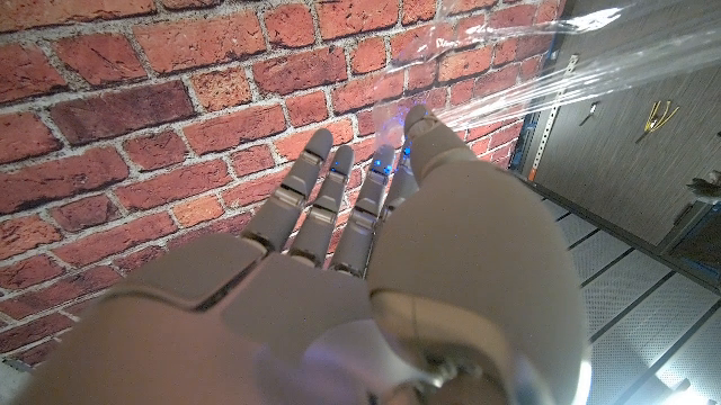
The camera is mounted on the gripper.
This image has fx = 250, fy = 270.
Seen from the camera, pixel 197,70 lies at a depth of 0.416 m.
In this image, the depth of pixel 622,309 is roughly 1.397 m.
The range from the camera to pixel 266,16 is 0.422 m.
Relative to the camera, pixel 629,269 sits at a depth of 1.549 m.
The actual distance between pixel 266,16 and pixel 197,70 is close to 0.142 m.
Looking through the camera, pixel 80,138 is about 0.394 m away.
